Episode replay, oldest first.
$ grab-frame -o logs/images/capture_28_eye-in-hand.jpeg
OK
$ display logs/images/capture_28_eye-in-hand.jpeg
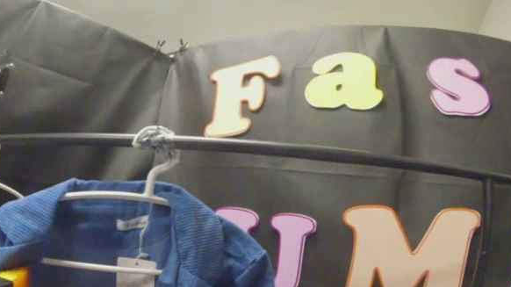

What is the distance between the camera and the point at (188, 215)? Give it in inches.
12 in
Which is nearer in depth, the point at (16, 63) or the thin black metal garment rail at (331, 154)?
the thin black metal garment rail at (331, 154)
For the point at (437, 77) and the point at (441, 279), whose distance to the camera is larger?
the point at (437, 77)
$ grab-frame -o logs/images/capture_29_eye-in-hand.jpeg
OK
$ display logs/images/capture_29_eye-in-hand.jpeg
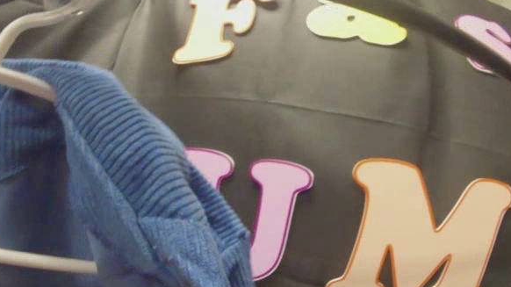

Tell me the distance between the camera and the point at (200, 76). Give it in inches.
26 in
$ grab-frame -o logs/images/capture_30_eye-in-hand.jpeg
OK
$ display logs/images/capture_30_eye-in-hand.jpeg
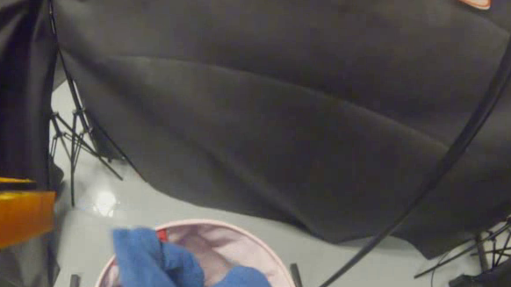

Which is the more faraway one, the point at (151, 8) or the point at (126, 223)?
the point at (126, 223)
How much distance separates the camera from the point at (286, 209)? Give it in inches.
37 in
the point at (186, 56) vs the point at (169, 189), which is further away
the point at (169, 189)
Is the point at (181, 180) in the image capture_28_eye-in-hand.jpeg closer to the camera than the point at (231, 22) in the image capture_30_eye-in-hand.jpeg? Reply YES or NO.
NO
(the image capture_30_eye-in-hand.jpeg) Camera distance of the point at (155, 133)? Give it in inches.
33 in
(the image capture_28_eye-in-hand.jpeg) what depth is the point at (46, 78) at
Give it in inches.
27 in
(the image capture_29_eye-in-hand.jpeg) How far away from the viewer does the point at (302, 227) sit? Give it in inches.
19 in
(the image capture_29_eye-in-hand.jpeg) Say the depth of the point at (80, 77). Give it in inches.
4 in
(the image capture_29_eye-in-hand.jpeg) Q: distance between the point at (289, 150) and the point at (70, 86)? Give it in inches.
18 in
